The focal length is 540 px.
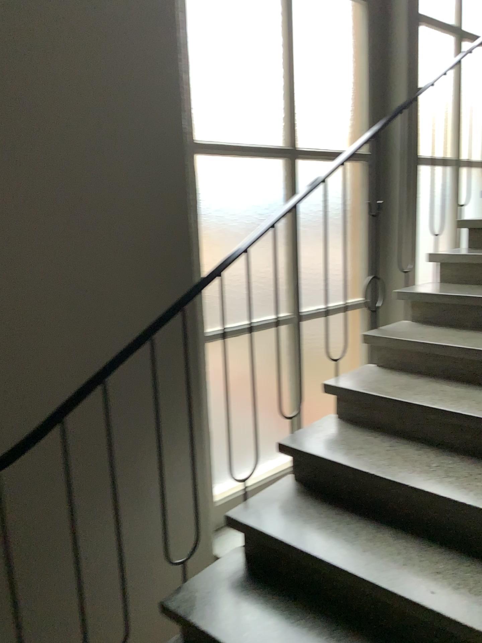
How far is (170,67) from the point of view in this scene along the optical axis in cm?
192

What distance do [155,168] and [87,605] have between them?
5.27ft

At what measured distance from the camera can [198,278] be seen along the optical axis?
6.58 feet

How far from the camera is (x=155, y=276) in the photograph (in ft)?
6.52

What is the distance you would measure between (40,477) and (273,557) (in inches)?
32.5

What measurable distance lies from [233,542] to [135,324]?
35.9 inches

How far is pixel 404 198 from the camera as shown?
3041 mm

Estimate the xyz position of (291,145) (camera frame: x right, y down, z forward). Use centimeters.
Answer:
(26, -84, 267)

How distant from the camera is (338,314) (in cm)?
332

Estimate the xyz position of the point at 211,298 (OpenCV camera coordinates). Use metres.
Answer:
(-0.13, -0.07, 2.43)

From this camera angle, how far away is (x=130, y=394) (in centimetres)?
198

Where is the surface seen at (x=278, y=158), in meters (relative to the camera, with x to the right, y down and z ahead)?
(0.19, -0.76, 2.62)

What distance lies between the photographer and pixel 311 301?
3.06m

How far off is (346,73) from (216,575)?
2577mm

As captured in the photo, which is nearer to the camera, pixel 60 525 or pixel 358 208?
pixel 60 525

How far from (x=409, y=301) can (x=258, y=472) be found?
1154 mm

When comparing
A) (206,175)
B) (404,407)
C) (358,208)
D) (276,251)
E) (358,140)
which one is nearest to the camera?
(404,407)

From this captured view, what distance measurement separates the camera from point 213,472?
2.45 metres

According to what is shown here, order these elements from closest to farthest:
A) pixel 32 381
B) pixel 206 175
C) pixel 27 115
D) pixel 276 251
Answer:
1. pixel 27 115
2. pixel 32 381
3. pixel 206 175
4. pixel 276 251

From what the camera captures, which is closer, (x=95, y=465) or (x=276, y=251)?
(x=95, y=465)

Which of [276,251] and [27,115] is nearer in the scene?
[27,115]

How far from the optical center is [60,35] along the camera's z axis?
1663mm

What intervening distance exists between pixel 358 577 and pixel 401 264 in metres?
2.03
